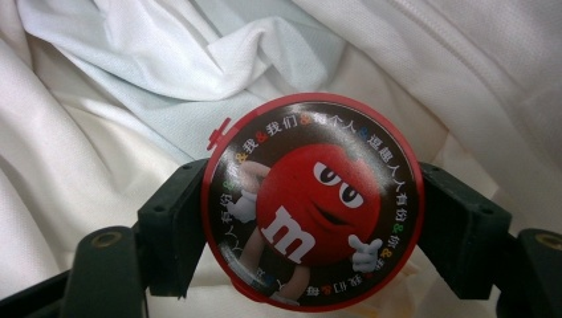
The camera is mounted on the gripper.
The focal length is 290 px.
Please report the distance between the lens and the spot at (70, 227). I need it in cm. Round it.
15 centimetres
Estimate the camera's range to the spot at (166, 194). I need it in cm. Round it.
7 centimetres
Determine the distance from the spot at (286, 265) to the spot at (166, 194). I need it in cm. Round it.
4 centimetres
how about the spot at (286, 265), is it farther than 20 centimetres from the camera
no
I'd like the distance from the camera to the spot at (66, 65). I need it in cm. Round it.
16 centimetres
